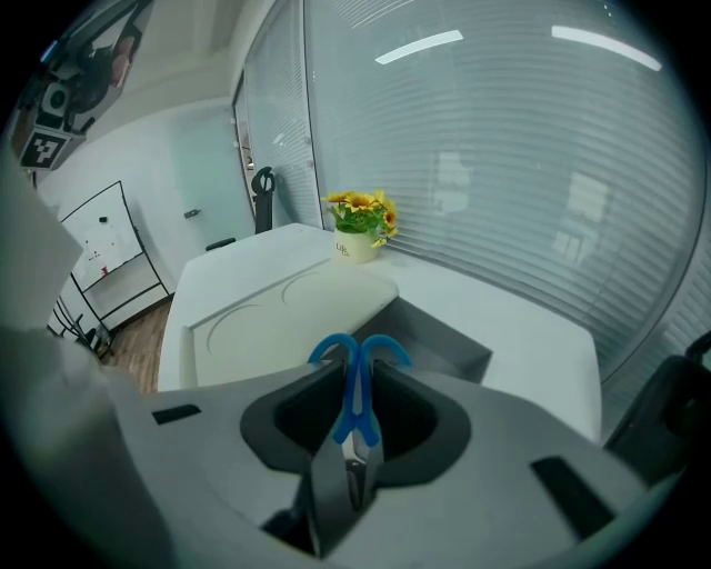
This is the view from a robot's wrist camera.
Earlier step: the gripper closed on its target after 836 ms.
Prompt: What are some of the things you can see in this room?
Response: Scissors, potted flowers, a table, a whiteboard, chairs

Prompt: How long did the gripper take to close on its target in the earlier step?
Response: 836 ms

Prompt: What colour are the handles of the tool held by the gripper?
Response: The handles are blue.

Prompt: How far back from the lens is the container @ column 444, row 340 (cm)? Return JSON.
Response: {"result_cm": 17.4}

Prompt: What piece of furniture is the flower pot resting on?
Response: The white table

